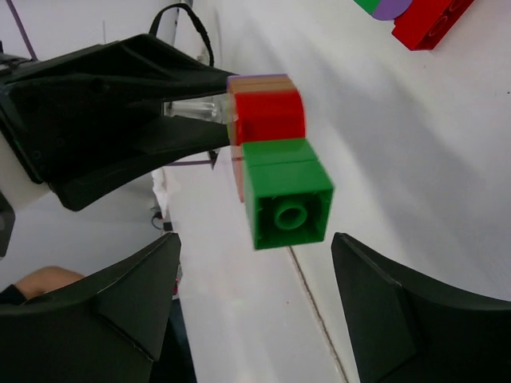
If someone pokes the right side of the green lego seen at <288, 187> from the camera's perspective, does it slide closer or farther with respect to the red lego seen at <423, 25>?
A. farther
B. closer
A
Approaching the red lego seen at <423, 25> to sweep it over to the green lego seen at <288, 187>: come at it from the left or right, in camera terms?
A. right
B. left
A
